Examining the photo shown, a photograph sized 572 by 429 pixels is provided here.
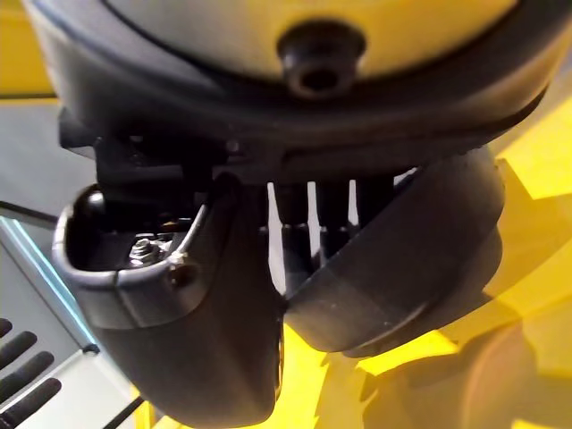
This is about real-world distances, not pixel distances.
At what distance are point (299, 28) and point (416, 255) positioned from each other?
64 millimetres

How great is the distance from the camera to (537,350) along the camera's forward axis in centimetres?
11.6

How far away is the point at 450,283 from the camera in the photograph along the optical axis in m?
0.08

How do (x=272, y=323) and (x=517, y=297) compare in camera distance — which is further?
(x=517, y=297)

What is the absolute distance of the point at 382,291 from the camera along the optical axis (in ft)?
0.27

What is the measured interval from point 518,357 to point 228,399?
5.16 inches

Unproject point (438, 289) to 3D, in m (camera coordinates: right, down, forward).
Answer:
(0.043, 0.021, 0.079)

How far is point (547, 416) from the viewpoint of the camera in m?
0.10

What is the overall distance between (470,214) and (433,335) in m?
0.06

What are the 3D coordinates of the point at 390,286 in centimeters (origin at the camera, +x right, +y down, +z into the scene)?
(2.9, 2.0, 8.1)

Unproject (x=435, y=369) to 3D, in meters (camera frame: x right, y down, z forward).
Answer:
(0.056, 0.058, 0.104)

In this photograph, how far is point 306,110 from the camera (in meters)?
0.05

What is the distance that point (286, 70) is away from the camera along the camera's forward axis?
41 mm

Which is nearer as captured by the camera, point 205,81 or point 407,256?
point 205,81

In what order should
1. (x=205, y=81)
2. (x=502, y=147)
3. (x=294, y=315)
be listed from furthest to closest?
(x=502, y=147)
(x=294, y=315)
(x=205, y=81)

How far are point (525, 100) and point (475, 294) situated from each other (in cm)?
6.3

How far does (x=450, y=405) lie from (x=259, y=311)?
10.6cm

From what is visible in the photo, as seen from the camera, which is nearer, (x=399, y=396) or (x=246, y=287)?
(x=246, y=287)

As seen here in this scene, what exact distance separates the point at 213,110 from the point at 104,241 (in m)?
0.04

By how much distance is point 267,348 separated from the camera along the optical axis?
79 mm

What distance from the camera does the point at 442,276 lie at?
0.256 feet

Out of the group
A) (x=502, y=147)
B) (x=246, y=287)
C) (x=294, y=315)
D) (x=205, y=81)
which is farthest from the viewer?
(x=502, y=147)

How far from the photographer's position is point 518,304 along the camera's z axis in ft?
0.40
